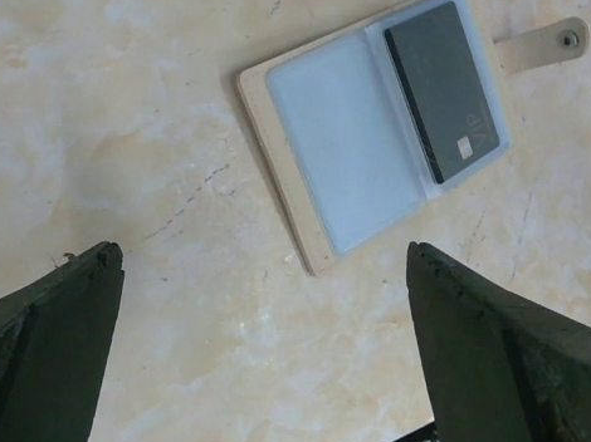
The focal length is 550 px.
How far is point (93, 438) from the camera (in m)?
0.220
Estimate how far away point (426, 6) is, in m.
0.285
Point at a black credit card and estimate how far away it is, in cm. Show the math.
Location: (433, 60)
Endpoints: (418, 15), (468, 166)
Size in pixels = √((468 - 418)² + (166 - 15)²) = 159 px
Actual size ≈ 8.5 cm
Depth = focal length × actual size / size in pixels = 550 × 8.5 / 159 = 29.4 cm
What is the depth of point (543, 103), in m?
0.336
